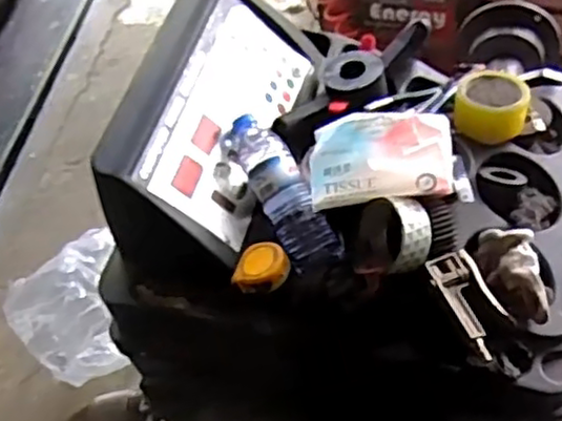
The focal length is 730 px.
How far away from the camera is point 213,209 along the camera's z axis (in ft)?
2.772

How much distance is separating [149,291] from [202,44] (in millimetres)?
306

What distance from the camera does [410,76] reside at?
1.015 m

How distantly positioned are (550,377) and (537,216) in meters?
0.193

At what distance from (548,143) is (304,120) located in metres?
0.322

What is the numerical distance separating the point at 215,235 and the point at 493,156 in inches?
14.09

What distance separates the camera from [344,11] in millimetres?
2018

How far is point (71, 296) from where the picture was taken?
1489mm

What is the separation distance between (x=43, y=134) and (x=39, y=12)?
24.22 inches

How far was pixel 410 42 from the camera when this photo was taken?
100.6 cm

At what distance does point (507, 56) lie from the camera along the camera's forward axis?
49.10 inches

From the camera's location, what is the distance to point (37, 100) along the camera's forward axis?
231.7cm

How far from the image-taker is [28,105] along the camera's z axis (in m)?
2.301

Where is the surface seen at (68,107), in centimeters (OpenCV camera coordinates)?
(-63.3, -30.1, 231.6)

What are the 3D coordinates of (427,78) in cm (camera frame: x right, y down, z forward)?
(20.3, -17.8, 100.6)

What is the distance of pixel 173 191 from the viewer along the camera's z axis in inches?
32.31

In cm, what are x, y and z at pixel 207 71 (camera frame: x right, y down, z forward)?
(-8.5, -16.3, 90.9)

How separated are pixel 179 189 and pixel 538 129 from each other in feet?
1.475
